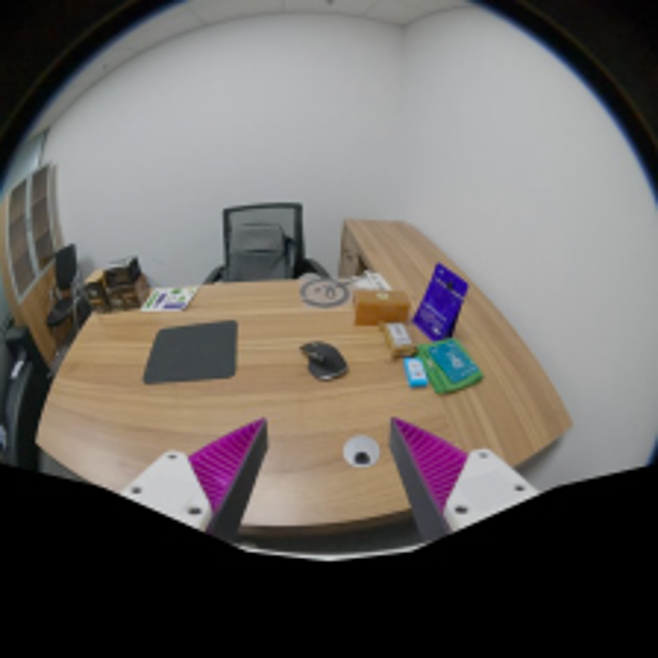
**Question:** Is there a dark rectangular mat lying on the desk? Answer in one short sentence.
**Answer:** Yes, a dark rectangular mat is lying on the desk.

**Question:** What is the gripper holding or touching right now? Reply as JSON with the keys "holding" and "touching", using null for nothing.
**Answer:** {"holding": null, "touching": null}

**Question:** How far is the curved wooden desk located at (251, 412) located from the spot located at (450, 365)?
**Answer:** 18.5 inches

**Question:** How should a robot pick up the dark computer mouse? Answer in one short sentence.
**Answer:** Grip it gently by its two sides and lift it straight up without pressing the buttons.

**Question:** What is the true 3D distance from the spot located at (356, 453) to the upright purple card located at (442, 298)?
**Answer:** 18.0 inches

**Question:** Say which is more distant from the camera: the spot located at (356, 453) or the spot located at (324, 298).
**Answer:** The spot located at (324, 298)

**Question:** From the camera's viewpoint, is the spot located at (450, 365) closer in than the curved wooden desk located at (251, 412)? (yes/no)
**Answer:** No

